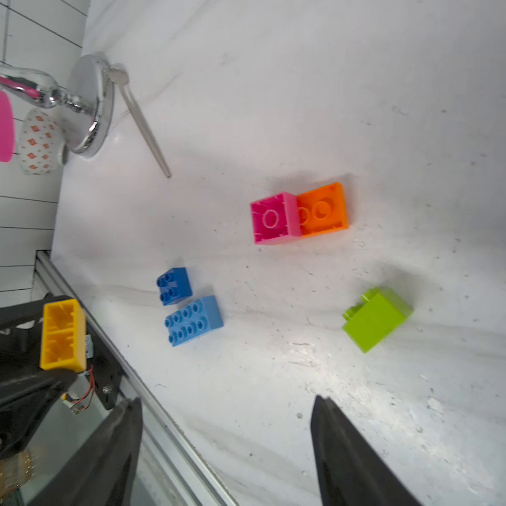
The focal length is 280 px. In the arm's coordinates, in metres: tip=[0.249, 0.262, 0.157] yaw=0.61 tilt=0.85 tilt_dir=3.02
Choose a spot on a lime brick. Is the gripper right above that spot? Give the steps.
Lime brick: at (376, 318)
Where the gripper would land: (355, 340)
Gap right in the image ≈ 0.021 m
Gap up in the image ≈ 0.021 m
Image right, in the arm's axes = (cos(yaw), sin(yaw)) = (cos(0.61), sin(0.61)) = (0.820, 0.573)
Image up, in the arm's axes = (-sin(yaw), cos(yaw)) = (-0.573, 0.820)
Move = gap right × image right + gap up × image up = 0.021 × (0.820, 0.573) + 0.021 × (-0.573, 0.820) = (0.005, 0.029) m
Goal = tip + move = (0.249, 0.262) + (0.005, 0.029) = (0.254, 0.291) m
Length of the move = √(0.005² + 0.029²) = 0.029 m
Lined up (within 0.02 m)? 0.029 ≥ 0.02, so no
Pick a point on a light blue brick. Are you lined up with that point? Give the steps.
Light blue brick: at (193, 326)
Where the gripper would land: (355, 340)
Gap right in the image ≈ -0.147 m
Gap up in the image ≈ -0.005 m, after correcting for the viewing angle (in raw pixels, the point is above the landing spot)
Image right, in the arm's axes = (cos(yaw), sin(yaw)) = (cos(0.61), sin(0.61)) = (0.820, 0.573)
Image up, in the arm's axes = (-sin(yaw), cos(yaw)) = (-0.573, 0.820)
Move = gap right × image right + gap up × image up = -0.147 × (0.820, 0.573) + (-0.005) × (-0.573, 0.820) = (-0.118, -0.088) m
Goal = tip + move = (0.249, 0.262) + (-0.118, -0.088) = (0.131, 0.174) m
Length of the move = √((-0.118)² + (-0.088)²) = 0.147 m
Lined up (within 0.02 m)? 0.147 ≥ 0.02, so no
